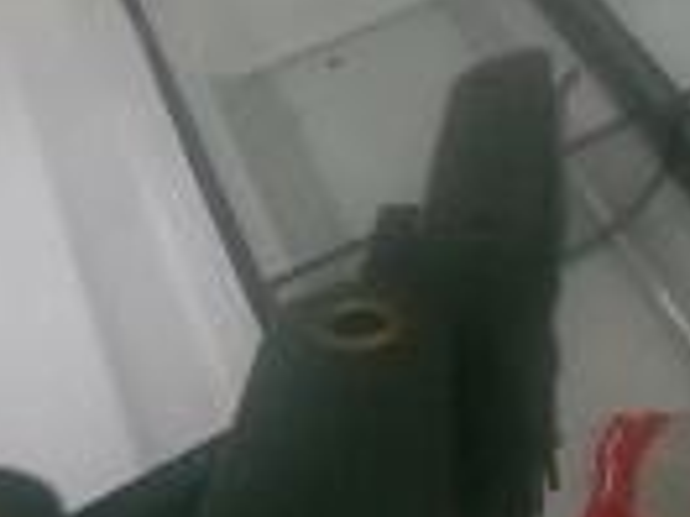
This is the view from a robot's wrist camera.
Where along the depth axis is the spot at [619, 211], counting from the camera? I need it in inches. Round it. Roughly 6 inches.
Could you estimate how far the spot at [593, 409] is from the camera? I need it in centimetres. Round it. Roughly 15 centimetres.
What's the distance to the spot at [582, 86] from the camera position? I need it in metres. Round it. 0.18 metres from the camera.
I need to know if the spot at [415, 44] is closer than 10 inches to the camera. yes
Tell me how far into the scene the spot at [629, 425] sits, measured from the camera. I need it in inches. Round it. About 6 inches.
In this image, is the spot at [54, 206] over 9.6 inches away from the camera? no
